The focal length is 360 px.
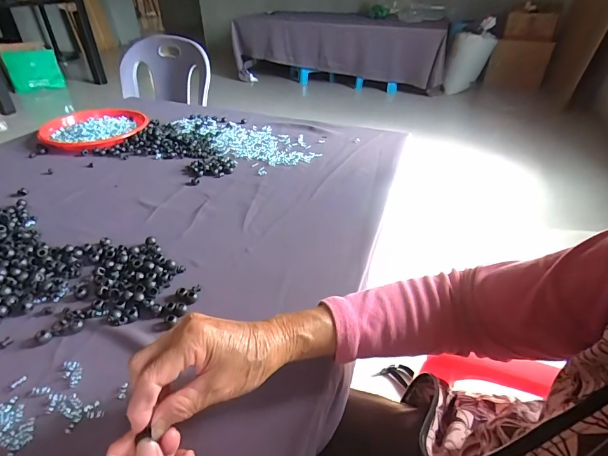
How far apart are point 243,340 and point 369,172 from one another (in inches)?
25.61

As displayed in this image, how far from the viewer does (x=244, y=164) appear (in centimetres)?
75.9

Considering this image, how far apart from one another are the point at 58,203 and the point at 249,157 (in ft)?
1.209

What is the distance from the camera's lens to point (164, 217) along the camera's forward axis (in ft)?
1.948

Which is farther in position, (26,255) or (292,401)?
(26,255)

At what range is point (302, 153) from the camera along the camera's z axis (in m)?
0.810

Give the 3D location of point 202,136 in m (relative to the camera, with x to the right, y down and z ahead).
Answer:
(-0.243, -0.219, 0.857)

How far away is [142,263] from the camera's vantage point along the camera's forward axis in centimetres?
49.0

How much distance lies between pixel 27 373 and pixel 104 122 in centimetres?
65.4

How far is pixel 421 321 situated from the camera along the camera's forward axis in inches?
13.72

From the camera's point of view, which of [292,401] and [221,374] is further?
[292,401]

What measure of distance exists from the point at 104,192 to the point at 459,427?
26.30 inches

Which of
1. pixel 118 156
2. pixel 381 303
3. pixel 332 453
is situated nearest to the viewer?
pixel 381 303

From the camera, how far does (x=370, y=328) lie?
34.1 cm

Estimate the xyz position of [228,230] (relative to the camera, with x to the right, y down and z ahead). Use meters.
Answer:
(-0.122, 0.004, 0.575)

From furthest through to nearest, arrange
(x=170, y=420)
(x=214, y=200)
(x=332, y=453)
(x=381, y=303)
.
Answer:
(x=214, y=200) → (x=332, y=453) → (x=381, y=303) → (x=170, y=420)

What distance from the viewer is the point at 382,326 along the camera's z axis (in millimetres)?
344

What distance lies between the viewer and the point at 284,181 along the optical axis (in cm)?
71.7

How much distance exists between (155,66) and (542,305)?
130.6 centimetres

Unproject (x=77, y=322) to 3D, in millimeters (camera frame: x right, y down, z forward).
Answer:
(-266, 111, 419)

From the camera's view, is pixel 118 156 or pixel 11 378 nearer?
pixel 11 378

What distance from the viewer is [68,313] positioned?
0.431 meters

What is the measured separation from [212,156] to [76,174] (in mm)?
269
